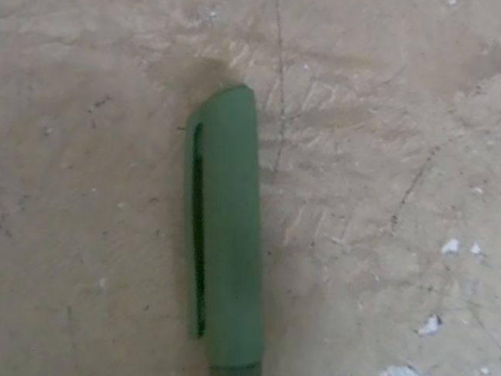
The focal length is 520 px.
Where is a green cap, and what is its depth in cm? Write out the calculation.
Pixel: (222, 198)
Edges: (187, 228), (260, 226)
Size in the image = √((260 - 187)² + (228 - 226)²) = 73 px
Physical size ≈ 1.7 cm
Distance from the camera = focal length × physical size / size in the image = 520 × 1.7 / 73 = 12.1 cm
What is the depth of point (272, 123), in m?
0.132
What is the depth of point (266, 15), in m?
0.135
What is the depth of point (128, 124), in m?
0.125
